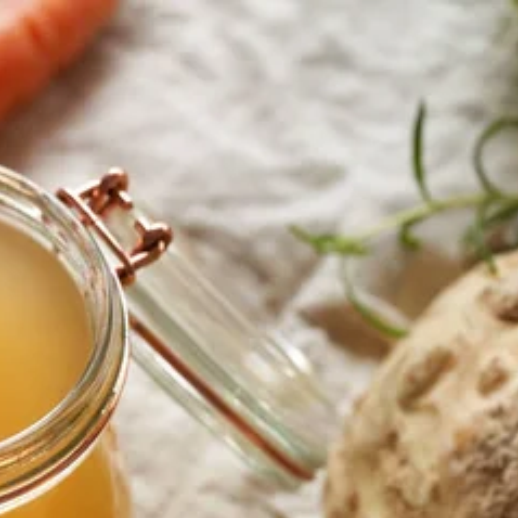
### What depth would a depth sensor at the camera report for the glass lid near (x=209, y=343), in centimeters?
50.3

